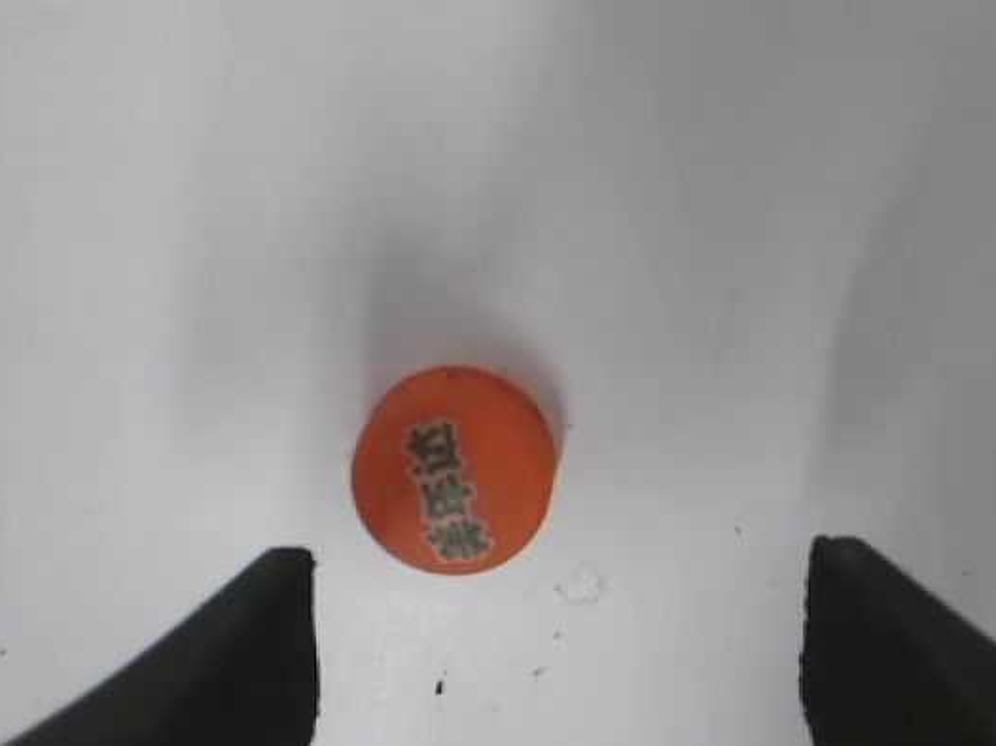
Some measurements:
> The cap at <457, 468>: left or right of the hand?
left
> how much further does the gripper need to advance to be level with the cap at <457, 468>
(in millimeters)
14
